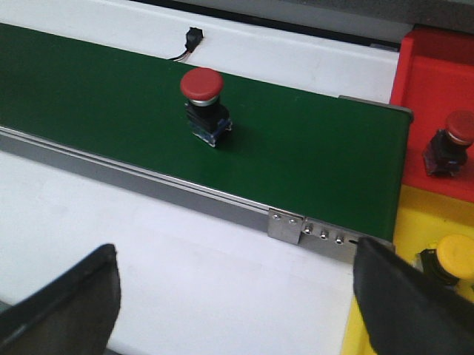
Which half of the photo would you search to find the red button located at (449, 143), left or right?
right
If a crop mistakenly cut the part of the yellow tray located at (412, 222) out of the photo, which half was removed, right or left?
right
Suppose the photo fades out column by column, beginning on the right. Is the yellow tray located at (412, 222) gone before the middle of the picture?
yes
